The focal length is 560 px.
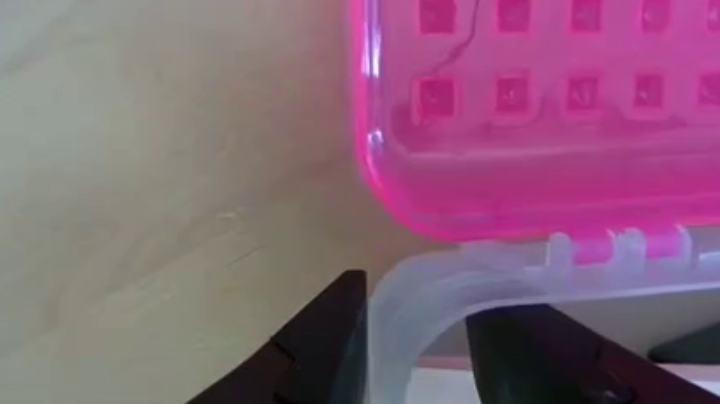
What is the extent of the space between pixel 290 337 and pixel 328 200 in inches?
1.92

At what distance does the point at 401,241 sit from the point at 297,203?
2.4 centimetres

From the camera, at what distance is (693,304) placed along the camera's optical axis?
0.424 feet

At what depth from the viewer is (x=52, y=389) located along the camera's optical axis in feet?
0.380

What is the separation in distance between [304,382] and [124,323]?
6.8 cm

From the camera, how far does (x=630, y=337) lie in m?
0.129

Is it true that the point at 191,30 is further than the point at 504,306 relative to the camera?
Yes

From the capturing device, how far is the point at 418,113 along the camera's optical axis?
4.57 inches

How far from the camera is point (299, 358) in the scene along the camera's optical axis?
69 millimetres

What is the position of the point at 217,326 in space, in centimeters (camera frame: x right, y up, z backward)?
(-3.1, -2.7, -12.1)

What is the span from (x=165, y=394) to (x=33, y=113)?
0.063 meters

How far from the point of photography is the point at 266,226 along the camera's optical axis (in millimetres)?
119

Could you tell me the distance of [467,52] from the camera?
0.114m

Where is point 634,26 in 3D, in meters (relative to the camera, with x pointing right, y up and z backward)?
(0.057, 0.037, -0.117)

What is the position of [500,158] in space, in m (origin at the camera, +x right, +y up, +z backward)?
(0.030, 0.009, -0.119)

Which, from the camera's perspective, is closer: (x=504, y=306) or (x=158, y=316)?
(x=504, y=306)

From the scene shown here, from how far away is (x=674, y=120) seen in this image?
0.122m

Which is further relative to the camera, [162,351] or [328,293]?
[162,351]

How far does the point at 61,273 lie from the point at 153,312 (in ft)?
0.064

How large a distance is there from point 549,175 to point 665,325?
0.047m

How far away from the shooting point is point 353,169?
12.0 cm
